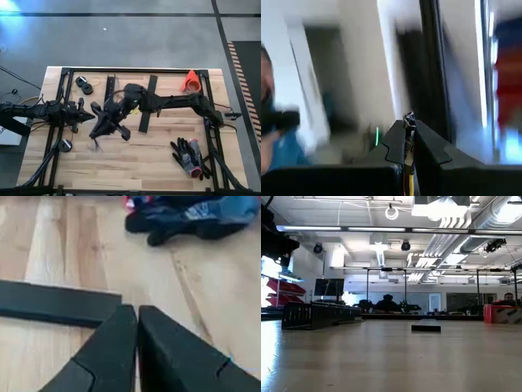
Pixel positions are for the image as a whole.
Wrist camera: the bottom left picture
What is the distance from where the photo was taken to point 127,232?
596 mm

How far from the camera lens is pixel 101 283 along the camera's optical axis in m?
0.472

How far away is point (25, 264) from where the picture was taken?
496 millimetres

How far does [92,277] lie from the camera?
47.9 cm

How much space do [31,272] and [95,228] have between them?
6.01 inches

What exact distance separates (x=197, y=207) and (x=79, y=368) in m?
0.599

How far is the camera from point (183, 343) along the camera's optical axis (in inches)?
3.27

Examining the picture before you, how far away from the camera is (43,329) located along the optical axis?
0.390 metres

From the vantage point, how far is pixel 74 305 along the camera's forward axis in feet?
1.361

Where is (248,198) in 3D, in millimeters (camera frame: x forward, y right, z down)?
(642, 174, -143)

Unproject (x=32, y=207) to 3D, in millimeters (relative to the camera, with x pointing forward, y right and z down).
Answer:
(661, -155, -136)

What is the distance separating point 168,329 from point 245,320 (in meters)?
0.357

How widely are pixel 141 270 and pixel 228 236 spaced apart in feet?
0.570

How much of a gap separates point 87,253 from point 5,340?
0.192 metres

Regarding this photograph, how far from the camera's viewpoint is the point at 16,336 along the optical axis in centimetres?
37.8

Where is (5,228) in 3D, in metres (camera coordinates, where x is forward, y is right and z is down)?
(0.581, -0.173, -0.090)

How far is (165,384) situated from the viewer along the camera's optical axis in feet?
0.270
